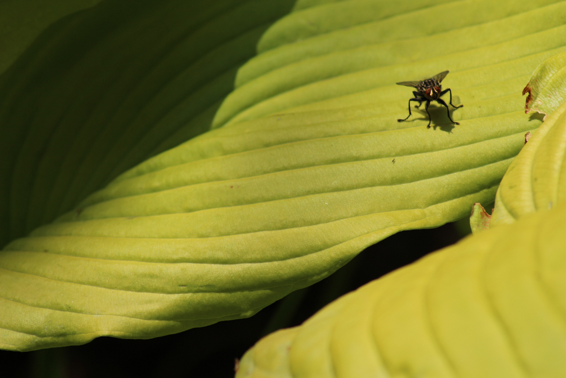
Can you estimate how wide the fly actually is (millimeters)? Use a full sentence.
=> A grasp on the fly requires a jaw opening of about 13 mm.
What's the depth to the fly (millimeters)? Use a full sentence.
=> Along the camera's viewing axis, the fly is 87 mm out.
